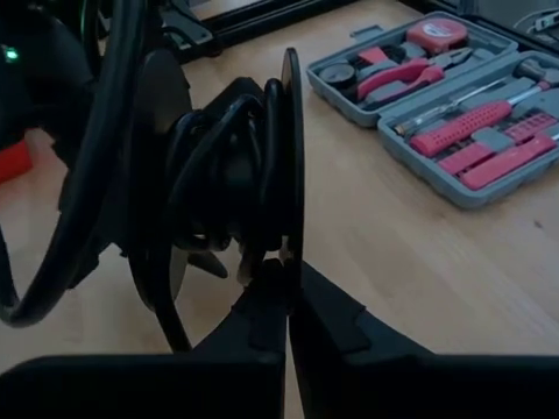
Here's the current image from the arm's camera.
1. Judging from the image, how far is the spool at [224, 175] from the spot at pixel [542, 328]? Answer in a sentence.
The spool at [224, 175] and the spot at pixel [542, 328] are 25.6 centimetres apart.
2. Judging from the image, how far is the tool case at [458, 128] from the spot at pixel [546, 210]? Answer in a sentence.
The tool case at [458, 128] and the spot at pixel [546, 210] are 9.8 centimetres apart.
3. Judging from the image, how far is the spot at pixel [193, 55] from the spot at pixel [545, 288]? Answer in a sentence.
The spot at pixel [193, 55] and the spot at pixel [545, 288] are 48.7 centimetres apart.
